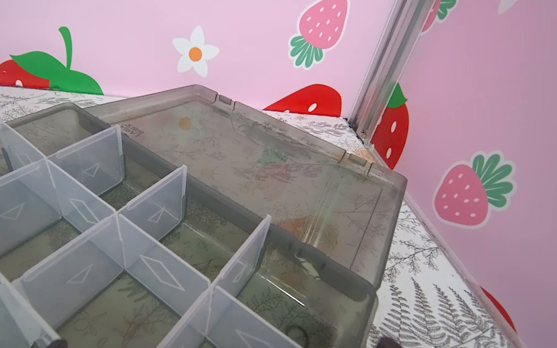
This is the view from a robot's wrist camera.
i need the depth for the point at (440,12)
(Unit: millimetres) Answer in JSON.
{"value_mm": 426}
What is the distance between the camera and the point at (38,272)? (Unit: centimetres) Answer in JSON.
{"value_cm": 13.7}
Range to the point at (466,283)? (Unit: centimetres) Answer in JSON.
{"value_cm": 28.9}
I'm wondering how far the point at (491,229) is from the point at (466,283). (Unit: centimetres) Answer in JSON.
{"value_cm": 8.3}
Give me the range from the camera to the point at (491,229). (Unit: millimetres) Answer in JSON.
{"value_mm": 345}
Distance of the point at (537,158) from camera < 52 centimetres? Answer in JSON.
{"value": true}
